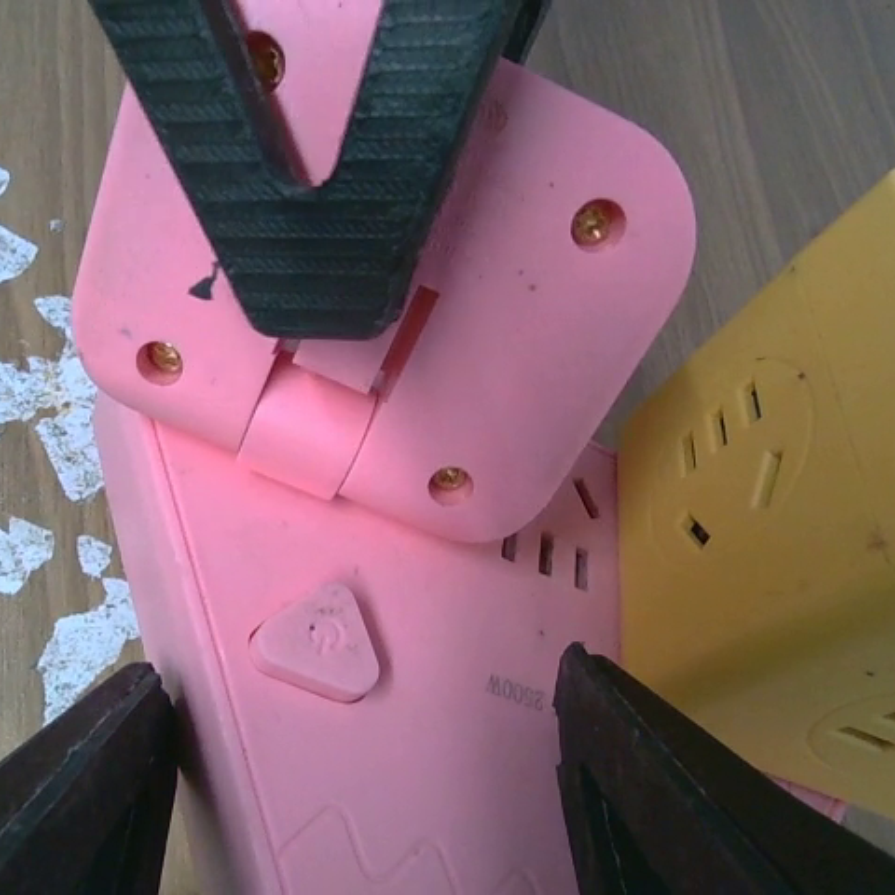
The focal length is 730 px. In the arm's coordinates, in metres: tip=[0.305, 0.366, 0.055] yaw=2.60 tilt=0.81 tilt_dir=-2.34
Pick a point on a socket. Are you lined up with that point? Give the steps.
Socket: at (398, 784)
Going straight down, the gripper lands at: (366, 701)
Error right in the image ≈ 0.002 m
Error up in the image ≈ -0.008 m
Image right, in the arm's axes = (cos(yaw), sin(yaw)) = (cos(2.60), sin(2.60)) = (-0.857, 0.516)
Image up, in the arm's axes = (-sin(yaw), cos(yaw)) = (-0.516, -0.857)
Move = error right × image right + error up × image up = 0.002 × (-0.857, 0.516) + (-0.008) × (-0.516, -0.857) = (0.002, 0.008) m
Target = tip + move = (0.305, 0.366) + (0.002, 0.008) = (0.307, 0.374) m
Distance to move = √(0.002² + 0.008²) = 0.008 m
Lined up (within 0.02 m)? 0.008 < 0.02, so yes
